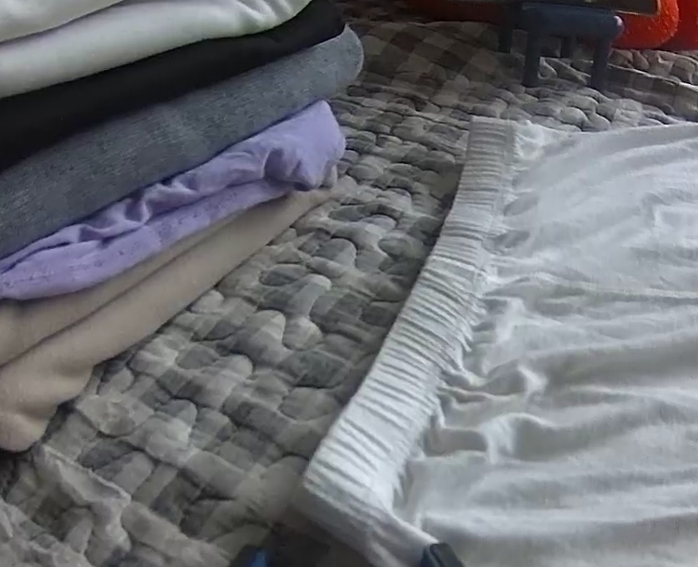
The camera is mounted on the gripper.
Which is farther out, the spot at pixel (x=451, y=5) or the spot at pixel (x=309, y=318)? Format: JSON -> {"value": "spot at pixel (x=451, y=5)"}
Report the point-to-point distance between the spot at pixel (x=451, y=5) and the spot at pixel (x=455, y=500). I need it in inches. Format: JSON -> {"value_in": 17.0}
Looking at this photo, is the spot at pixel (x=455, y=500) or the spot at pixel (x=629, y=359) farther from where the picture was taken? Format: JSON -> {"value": "spot at pixel (x=629, y=359)"}
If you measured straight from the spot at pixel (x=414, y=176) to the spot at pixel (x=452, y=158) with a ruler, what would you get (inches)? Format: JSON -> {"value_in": 1.1}
